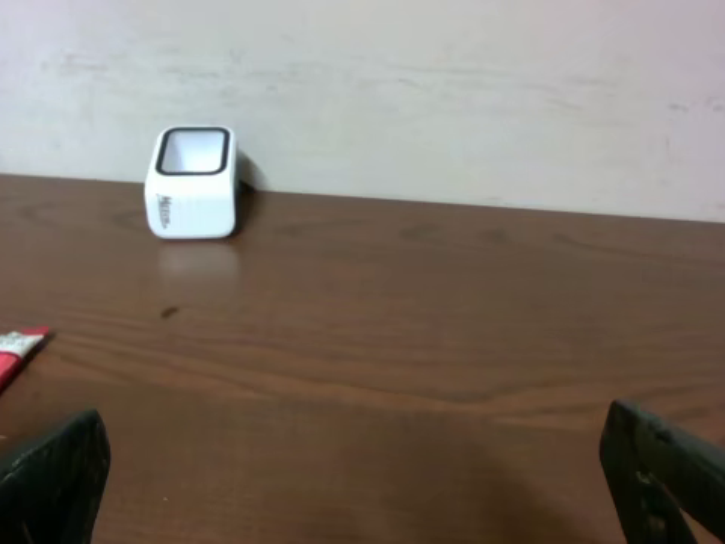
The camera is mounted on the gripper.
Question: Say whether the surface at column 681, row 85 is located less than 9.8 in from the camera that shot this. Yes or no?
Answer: no

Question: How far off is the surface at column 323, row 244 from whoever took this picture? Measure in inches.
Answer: 19.8 in

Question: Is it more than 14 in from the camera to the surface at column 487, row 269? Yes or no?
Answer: yes

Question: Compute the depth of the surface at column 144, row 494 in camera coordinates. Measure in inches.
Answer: 10.1 in

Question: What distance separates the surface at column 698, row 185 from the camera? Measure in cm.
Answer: 56.4 cm

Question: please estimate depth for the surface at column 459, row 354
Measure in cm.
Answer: 36.6 cm

